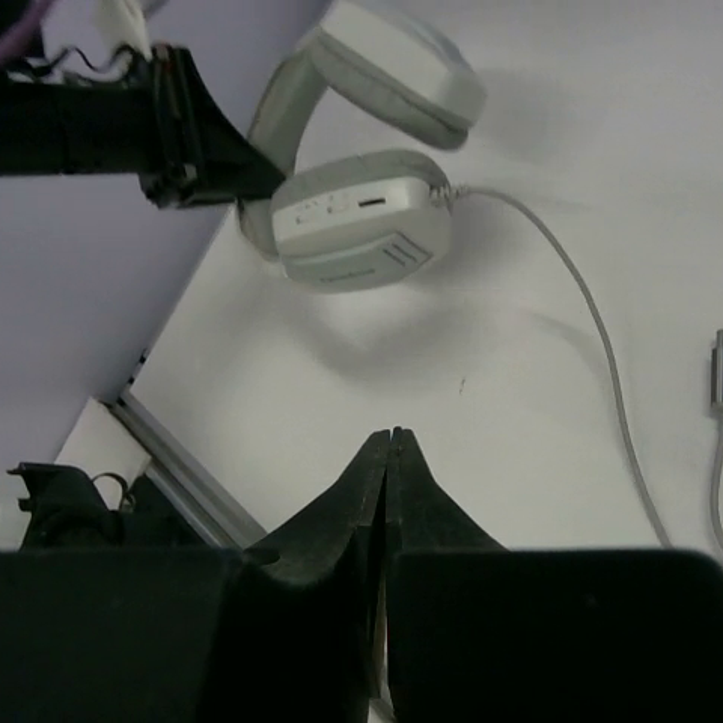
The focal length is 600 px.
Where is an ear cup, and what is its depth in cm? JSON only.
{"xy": [348, 74], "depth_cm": 34.1}
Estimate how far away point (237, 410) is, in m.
0.583
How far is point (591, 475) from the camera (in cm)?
36.5
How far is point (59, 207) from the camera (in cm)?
66.2
